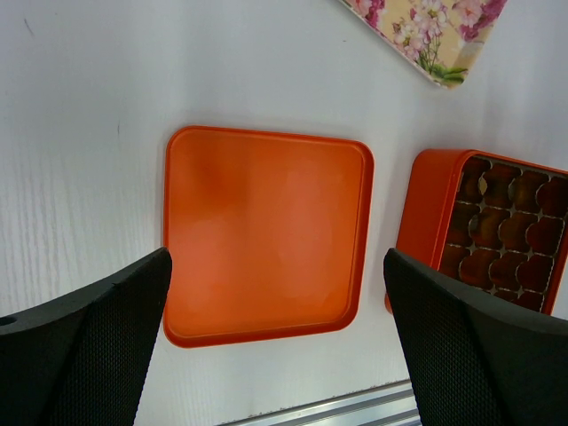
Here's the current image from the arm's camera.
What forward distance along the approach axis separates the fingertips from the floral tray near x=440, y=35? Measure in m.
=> roughly 0.264 m
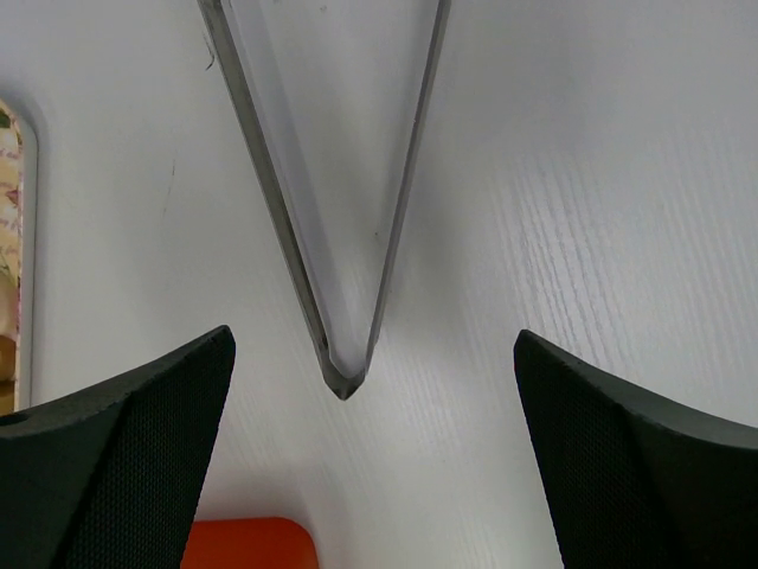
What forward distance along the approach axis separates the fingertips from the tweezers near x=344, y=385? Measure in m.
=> roughly 0.036 m
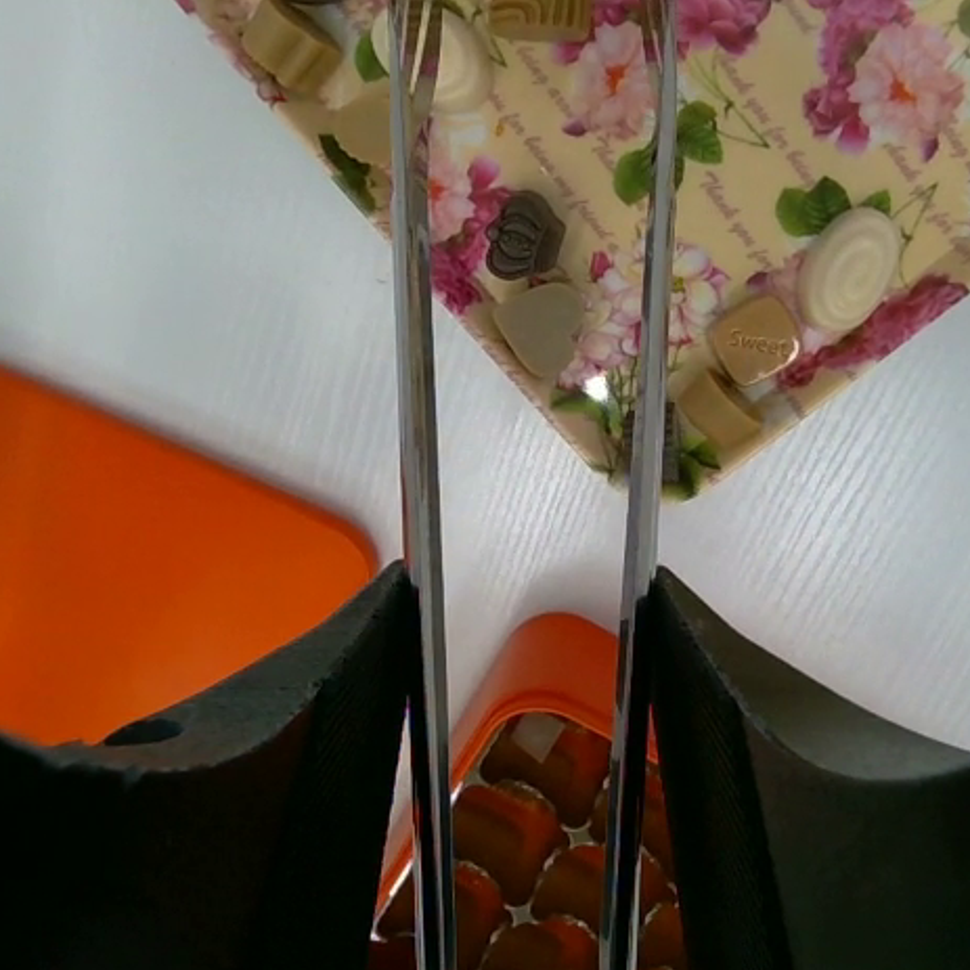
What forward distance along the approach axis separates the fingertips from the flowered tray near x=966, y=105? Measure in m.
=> roughly 0.154 m
